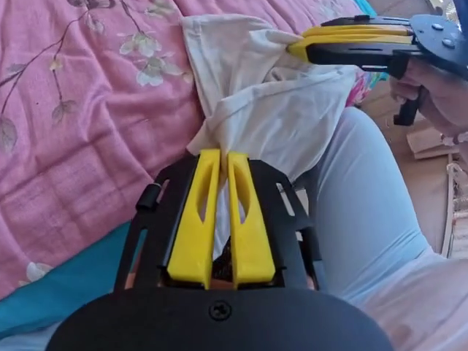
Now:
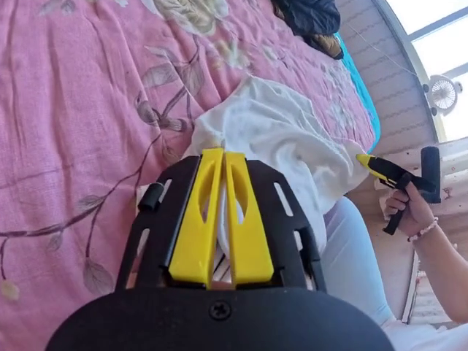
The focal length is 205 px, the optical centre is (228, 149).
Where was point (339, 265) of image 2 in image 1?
[354, 179]
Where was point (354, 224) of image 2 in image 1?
[368, 133]
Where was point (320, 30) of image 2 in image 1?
out of view
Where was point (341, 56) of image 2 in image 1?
out of view
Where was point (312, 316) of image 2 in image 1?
on the gripper
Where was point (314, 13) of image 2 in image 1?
out of view
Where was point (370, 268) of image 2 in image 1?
[394, 181]
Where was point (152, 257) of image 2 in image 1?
on the gripper
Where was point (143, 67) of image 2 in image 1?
out of view
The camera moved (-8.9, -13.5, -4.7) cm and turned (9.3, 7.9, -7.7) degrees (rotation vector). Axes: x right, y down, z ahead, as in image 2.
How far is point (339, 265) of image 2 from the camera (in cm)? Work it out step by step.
In image 1: (354, 179)
Lens distortion: too large to triangulate
Depth ≈ 40.5 cm
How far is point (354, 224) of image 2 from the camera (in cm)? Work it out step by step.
In image 1: (368, 133)
Lens distortion: too large to triangulate
Depth ≈ 47.0 cm
